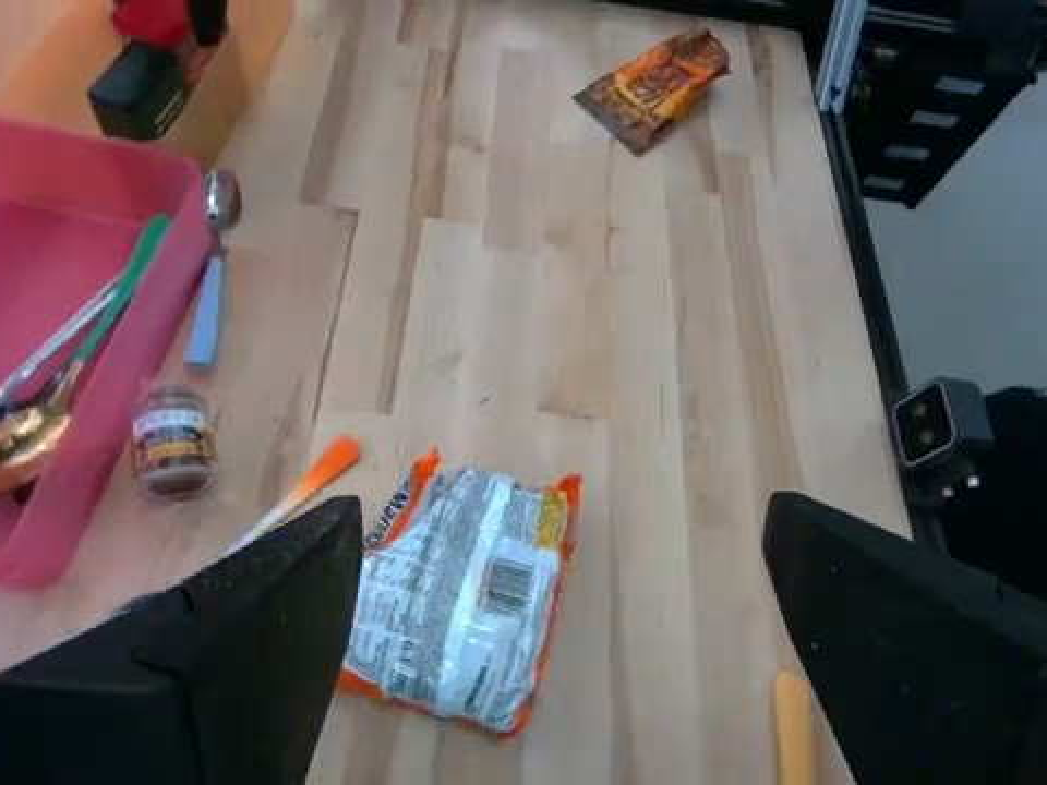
the small jar at column 175, row 439 measured length: 0.06 m
distance camera to the small jar at column 175, row 439: 0.36 m
